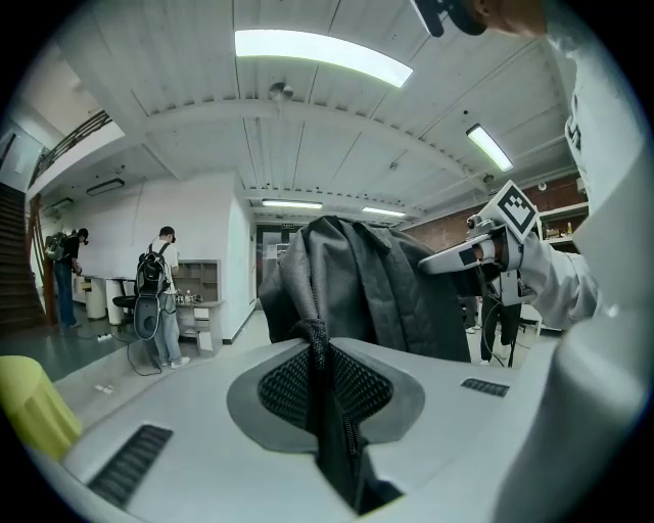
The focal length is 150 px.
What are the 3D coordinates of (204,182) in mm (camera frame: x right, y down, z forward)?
(-1958, -1307, 2000)

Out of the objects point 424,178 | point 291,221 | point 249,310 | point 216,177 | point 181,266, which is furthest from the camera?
point 291,221

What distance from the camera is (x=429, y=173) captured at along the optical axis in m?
2.308

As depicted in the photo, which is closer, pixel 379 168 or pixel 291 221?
pixel 379 168

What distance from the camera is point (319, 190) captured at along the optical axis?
10.470 feet

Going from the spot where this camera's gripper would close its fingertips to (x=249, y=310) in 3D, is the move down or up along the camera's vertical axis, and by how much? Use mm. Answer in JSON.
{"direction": "down", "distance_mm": 1143}

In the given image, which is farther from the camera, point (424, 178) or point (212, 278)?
point (424, 178)

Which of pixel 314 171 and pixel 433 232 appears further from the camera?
pixel 433 232

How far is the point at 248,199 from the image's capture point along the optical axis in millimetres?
3303

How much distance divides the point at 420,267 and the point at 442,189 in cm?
390.2

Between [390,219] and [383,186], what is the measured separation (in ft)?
6.236

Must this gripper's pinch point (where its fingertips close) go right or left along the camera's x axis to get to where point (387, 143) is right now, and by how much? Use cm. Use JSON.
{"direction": "right", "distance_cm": 88.3}

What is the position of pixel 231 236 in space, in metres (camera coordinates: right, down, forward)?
(-1.491, -0.405, 2.258)

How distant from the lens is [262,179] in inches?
102.39

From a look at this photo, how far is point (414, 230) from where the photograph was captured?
4623mm

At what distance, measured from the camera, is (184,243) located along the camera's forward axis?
6.121 ft

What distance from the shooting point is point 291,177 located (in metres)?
2.625

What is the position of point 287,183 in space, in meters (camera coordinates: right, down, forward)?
(-0.718, -1.551, 2.821)

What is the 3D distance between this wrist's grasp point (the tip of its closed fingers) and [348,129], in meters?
2.002

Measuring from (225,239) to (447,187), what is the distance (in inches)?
171.03

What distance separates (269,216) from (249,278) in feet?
6.257

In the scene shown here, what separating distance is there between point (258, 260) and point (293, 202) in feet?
8.386

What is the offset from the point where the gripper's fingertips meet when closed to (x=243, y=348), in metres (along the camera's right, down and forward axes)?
(-1.185, 1.232, 1.831)

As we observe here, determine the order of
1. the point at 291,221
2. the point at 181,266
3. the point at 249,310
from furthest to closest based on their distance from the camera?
the point at 291,221
the point at 249,310
the point at 181,266

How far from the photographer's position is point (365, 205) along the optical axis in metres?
3.542

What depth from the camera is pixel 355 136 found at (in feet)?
5.510

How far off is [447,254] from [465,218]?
4458 millimetres
